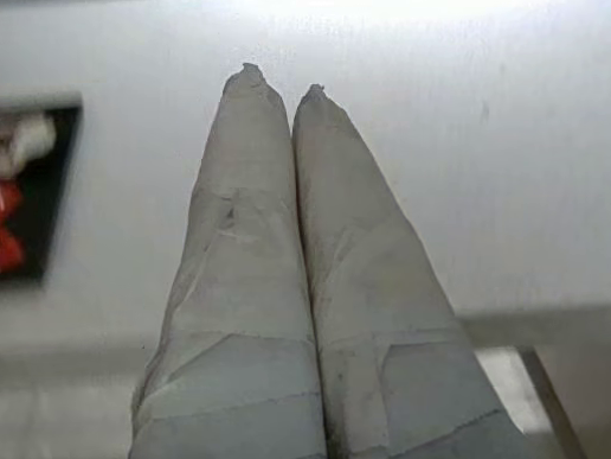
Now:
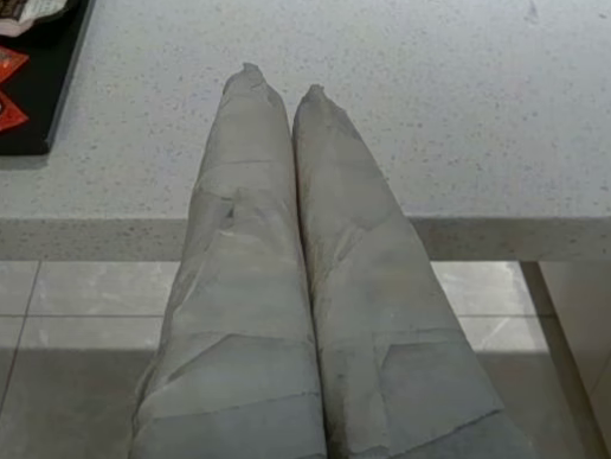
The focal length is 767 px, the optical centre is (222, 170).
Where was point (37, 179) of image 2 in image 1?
[37, 308]
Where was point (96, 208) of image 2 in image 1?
[93, 332]
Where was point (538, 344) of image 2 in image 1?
[540, 423]
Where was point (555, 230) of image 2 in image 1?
[528, 321]
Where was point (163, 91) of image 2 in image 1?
[150, 215]
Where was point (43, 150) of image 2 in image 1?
[41, 279]
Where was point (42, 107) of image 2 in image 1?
[37, 238]
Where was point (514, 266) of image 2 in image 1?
[512, 353]
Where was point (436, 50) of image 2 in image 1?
[399, 156]
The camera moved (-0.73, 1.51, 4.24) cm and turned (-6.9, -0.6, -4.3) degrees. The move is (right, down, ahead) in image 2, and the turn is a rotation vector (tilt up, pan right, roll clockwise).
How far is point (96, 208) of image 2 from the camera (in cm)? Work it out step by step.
In image 1: (93, 332)
Lens distortion: small
Corrected for the turn = (93, 332) rotated by (6.9, 0.6, 4.3) degrees = (95, 228)
Disparity in y = 228 - 208 = 20 px
Pixels from centre = 228 - 170 = 58 px
Depth = (focal length * move down - pixels from centre * move ahead) / disparity = (767 * 1.51 - 58 * 4.24) / 20 = (1158.17 - 245.92) / 20 = 912.25 / 20 = 45.6 cm
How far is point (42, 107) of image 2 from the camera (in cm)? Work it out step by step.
In image 1: (37, 238)
Lens distortion: small
Corrected for the turn = (37, 238) rotated by (6.9, 0.6, 4.3) degrees = (45, 132)
Disparity in y = 132 - 107 = 25 px
Pixels from centre = 132 - 170 = -38 px
Depth = (focal length * move down - pixels from centre * move ahead) / disparity = (767 * 1.51 - (-38) * 4.24) / 25 = (1158.17 - (-161.12)) / 25 = 1319.29 / 25 = 52.8 cm
